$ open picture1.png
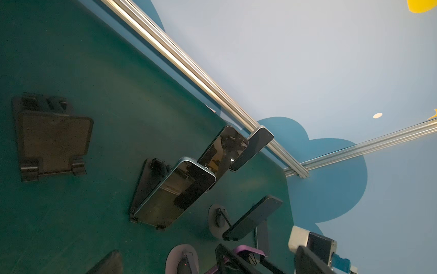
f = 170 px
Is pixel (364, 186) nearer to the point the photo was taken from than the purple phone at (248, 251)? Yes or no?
No
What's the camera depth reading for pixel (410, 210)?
Its depth is about 60.0 centimeters.
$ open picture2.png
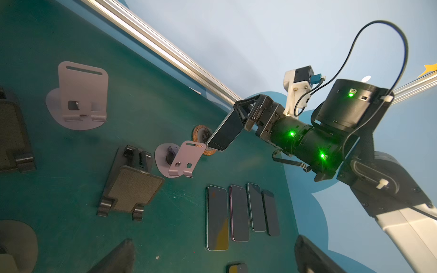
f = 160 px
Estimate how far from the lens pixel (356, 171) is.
I'd say 20.6 centimeters.
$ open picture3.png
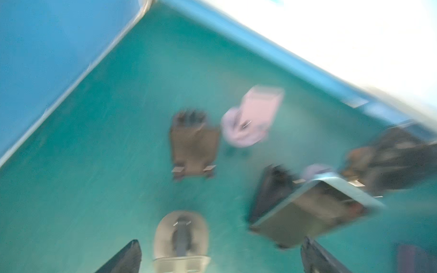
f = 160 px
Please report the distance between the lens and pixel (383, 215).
Its depth is about 34.8 centimeters.
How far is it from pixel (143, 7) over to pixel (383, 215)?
About 73.4 centimeters.
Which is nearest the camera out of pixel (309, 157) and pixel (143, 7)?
It's pixel (309, 157).
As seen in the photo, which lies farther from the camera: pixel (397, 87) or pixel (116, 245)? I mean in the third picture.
Pixel (397, 87).
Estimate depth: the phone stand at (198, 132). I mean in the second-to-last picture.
That's 46.6 centimeters.
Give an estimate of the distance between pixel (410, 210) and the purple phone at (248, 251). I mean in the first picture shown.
Estimated: 69.3 centimeters.
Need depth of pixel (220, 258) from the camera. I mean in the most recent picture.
Maybe 24.6 centimeters.
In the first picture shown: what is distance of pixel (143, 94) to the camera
41.6 centimeters, roughly.
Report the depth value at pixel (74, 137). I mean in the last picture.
Its depth is about 27.6 centimeters.
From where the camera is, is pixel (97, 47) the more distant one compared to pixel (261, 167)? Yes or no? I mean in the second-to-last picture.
No
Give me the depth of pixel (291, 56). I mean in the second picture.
Looks like 49.4 centimeters.
